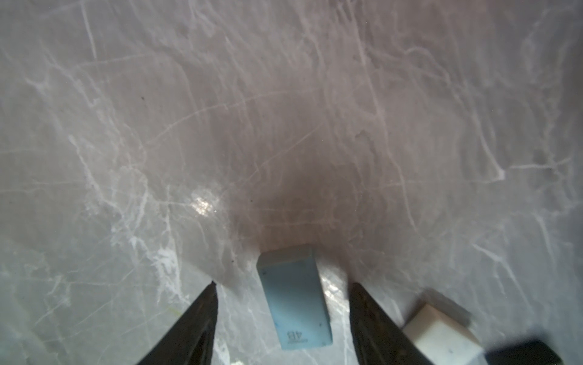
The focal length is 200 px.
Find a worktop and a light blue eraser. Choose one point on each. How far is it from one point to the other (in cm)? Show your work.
Worktop: at (284, 126), depth ≈ 8.3 cm
Light blue eraser: at (295, 297), depth ≈ 8.9 cm
Offset in the image plane ≈ 6.9 cm
Depth offset = 8.9 − 8.3 = 0.6 cm
Distance = √(offset in the image plane² + depth offset²) = √(6.9² + 0.6²) = 6.9 cm
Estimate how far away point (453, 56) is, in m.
0.072
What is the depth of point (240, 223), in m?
0.095
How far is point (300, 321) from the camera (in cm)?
9.2
